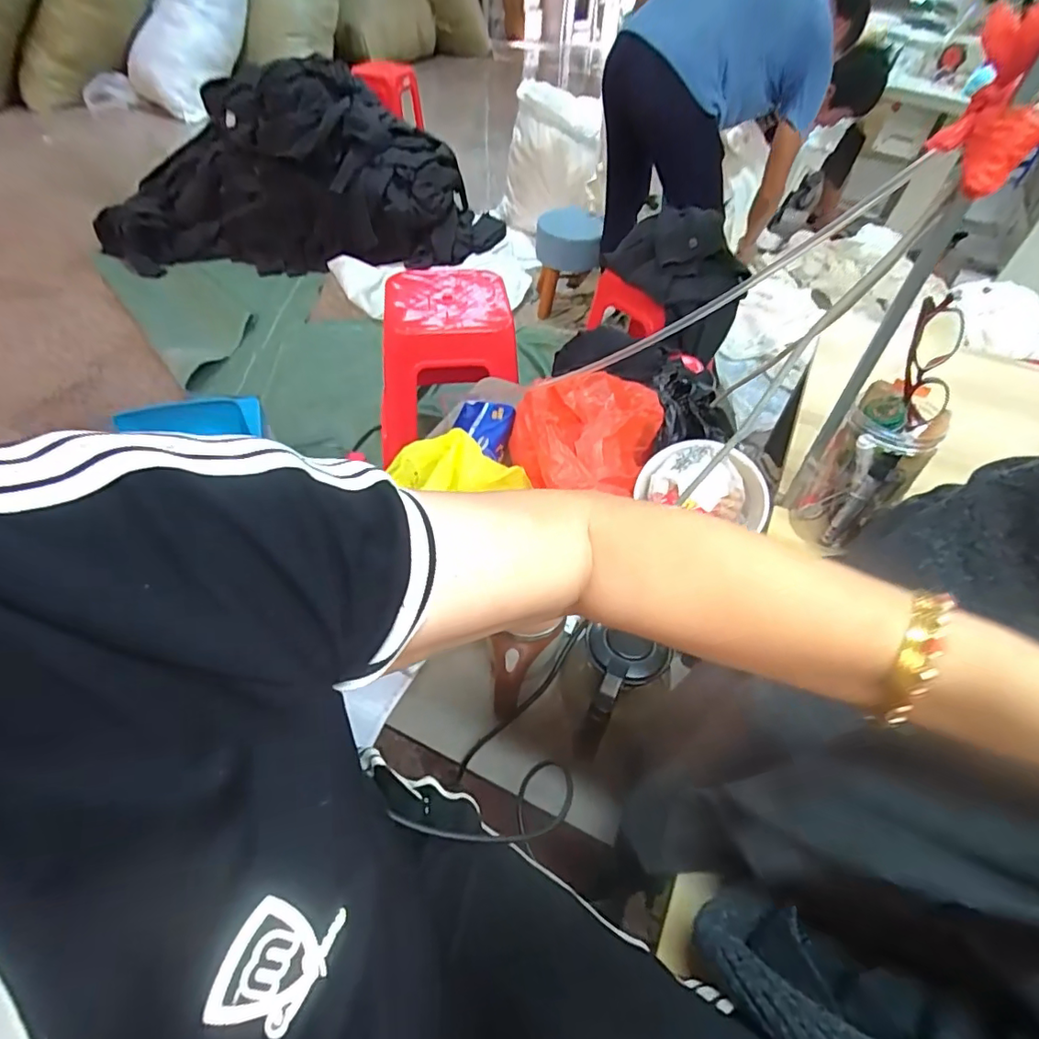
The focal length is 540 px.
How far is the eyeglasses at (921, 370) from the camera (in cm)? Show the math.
Endpoints: (950, 292), (911, 429)
Real size ≈ 12.3 cm
Apparent size = sqrt((950 - 911)^2 + (429 - 292)^2) = 142 px
Distance = focal length * real size / apparent size = 540 * 12.3 / 142 = 46.8 cm
